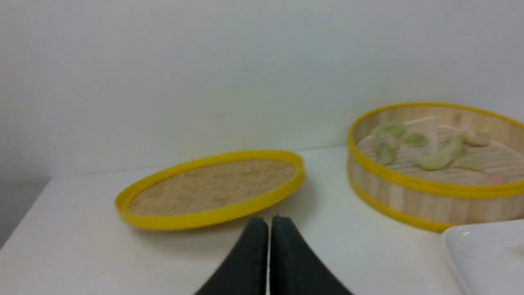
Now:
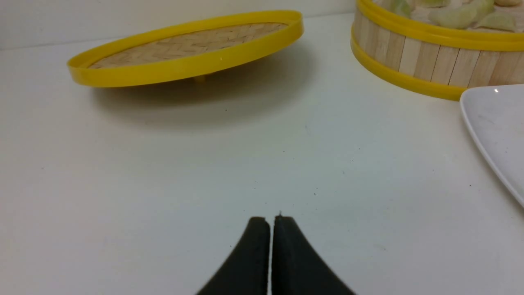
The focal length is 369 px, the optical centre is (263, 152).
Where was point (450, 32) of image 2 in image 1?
[426, 182]
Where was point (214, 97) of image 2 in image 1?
[233, 228]
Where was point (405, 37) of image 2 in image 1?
[391, 182]
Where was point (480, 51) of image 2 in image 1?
[453, 198]
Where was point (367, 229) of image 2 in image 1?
out of view
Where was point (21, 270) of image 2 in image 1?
out of view
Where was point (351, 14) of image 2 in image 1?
[348, 146]
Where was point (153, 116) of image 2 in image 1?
[181, 247]
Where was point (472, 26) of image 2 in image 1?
[448, 166]
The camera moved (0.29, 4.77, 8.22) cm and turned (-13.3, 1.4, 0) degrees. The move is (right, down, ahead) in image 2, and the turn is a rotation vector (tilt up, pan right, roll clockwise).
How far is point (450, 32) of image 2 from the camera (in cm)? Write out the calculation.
In image 1: (426, 182)
Lens distortion: small
With the camera's turn undone = (426, 182) rotated by (13.3, -1.4, 0) degrees = (417, 96)
Shift in y = 96 - 32 = 64 px
Pixels from centre = 96 - 152 = -56 px
Depth = (focal length * move down - pixels from centre * move ahead) / shift = (369 * 4.77 - (-56) * 8.22) / 64 = (1760.13 - (-460.32)) / 64 = 2220.45 / 64 = 34.7 cm
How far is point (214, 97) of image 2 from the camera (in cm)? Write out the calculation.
In image 1: (233, 228)
Lens distortion: small
With the camera's turn undone = (233, 228) rotated by (13.3, -1.4, 0) degrees = (225, 141)
Shift in y = 141 - 97 = 44 px
Pixels from centre = 141 - 152 = -11 px
Depth = (focal length * move down - pixels from centre * move ahead) / shift = (369 * 4.77 - (-11) * 8.22) / 44 = (1760.13 - (-90.42)) / 44 = 1850.55 / 44 = 42.1 cm
